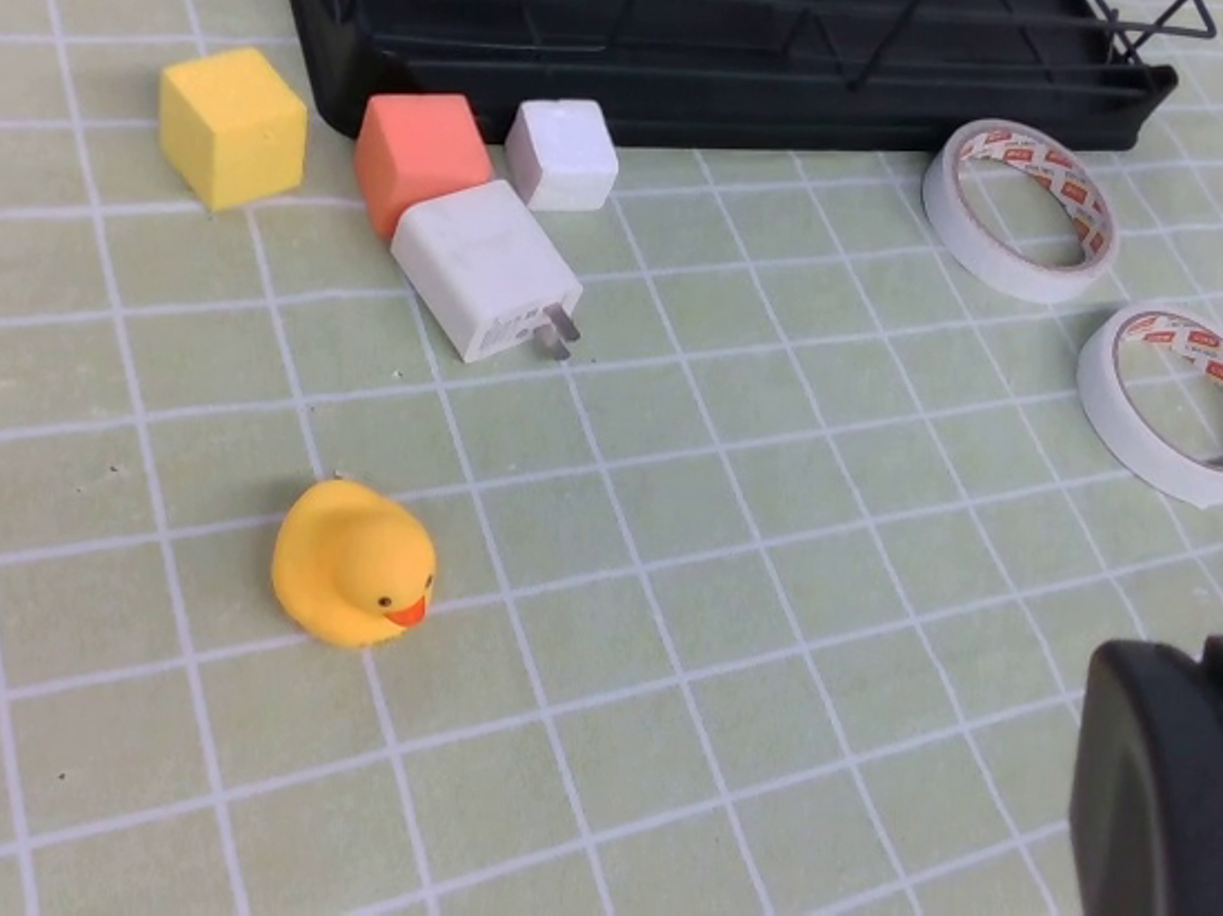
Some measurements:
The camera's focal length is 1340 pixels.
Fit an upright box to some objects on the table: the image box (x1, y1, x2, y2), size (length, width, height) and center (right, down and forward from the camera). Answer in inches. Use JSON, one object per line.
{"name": "yellow rubber duck", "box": [271, 480, 438, 647], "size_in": [2.0, 1.3, 1.5], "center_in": [-3.0, 1.3, 15.4]}
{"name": "yellow cube", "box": [160, 47, 307, 211], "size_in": [1.6, 1.4, 1.4], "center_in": [-5.1, -4.3, 18.2]}
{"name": "white power adapter", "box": [391, 180, 583, 362], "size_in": [2.6, 1.8, 1.1], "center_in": [-1.7, -2.3, 18.5]}
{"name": "orange cube", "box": [354, 96, 491, 240], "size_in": [1.5, 1.5, 1.4], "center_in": [-2.8, -4.1, 19.0]}
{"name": "white cube", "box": [505, 100, 618, 211], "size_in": [1.4, 1.4, 1.0], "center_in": [-0.8, -4.5, 20.3]}

